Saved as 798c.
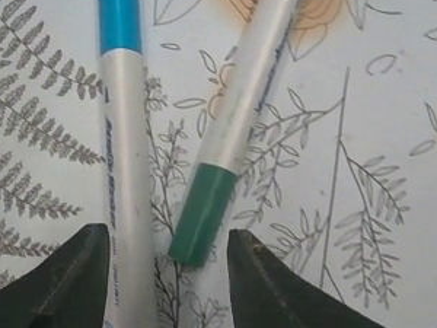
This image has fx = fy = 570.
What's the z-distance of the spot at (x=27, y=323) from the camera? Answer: I'd estimate 8.1 centimeters.
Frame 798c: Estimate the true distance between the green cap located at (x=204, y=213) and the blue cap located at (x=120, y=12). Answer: Roughly 6.5 centimeters in a straight line.
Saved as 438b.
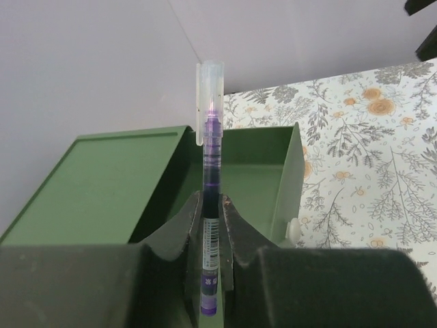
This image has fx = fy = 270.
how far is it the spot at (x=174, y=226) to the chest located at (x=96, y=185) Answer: About 23.0 centimeters, straight-line.
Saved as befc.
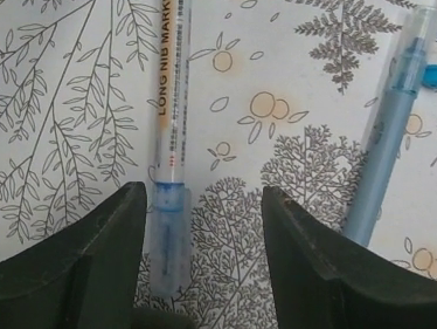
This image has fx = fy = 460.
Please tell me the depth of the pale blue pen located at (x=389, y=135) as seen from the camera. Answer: The pale blue pen located at (x=389, y=135) sits about 18.7 centimeters away.
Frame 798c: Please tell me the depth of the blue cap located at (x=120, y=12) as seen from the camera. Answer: 17.0 centimeters or so.
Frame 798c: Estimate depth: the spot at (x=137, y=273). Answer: It's 16.8 centimeters away.
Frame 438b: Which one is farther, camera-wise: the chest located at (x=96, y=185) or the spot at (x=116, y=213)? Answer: My answer is the chest located at (x=96, y=185).
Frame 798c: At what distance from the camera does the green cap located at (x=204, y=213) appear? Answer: Depth: 17.1 centimeters.
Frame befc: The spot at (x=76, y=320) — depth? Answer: About 7.3 centimeters from the camera.
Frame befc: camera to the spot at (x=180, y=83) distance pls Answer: 17.4 centimeters.
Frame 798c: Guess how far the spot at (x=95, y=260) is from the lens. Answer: Approximately 11.8 centimeters.
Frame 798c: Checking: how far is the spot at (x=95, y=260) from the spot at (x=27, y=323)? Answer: Somewhere around 3.7 centimeters.
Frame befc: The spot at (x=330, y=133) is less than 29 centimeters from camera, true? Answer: yes
